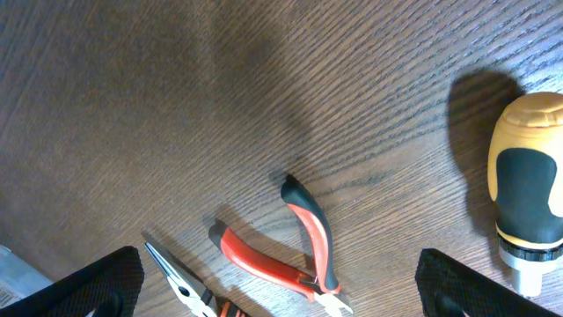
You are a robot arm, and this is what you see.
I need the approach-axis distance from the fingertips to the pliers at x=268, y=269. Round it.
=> 7 cm.
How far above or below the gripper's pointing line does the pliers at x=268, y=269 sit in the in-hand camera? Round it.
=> 7 cm down.
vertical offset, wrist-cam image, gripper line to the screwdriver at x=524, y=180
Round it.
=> 2 cm up.
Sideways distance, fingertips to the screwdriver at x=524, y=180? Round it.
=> 10 cm to the right.
